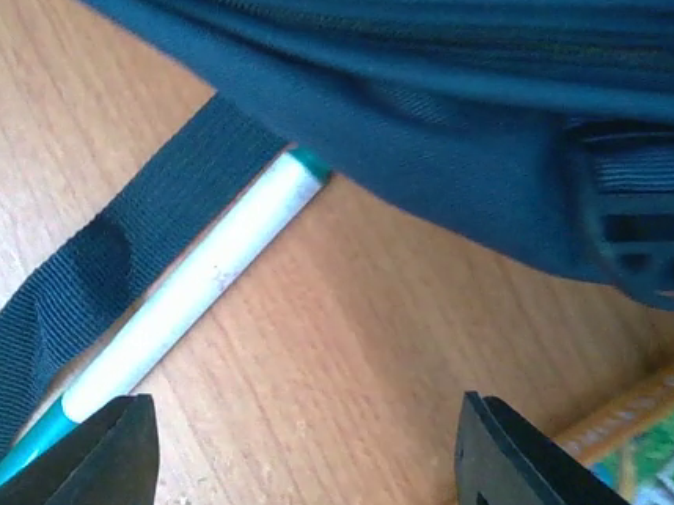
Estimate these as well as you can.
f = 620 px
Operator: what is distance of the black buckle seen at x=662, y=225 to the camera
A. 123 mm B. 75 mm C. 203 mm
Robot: A. 123 mm
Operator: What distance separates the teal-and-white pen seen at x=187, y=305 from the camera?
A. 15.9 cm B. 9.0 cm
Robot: A. 15.9 cm
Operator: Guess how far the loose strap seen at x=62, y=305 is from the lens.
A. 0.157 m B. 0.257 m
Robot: A. 0.157 m
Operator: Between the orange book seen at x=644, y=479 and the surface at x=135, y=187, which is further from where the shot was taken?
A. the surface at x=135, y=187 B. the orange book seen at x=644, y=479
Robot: A. the surface at x=135, y=187
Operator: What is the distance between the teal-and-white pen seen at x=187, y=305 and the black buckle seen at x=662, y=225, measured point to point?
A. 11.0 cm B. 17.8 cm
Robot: A. 11.0 cm
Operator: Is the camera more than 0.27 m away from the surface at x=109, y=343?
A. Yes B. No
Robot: B. No
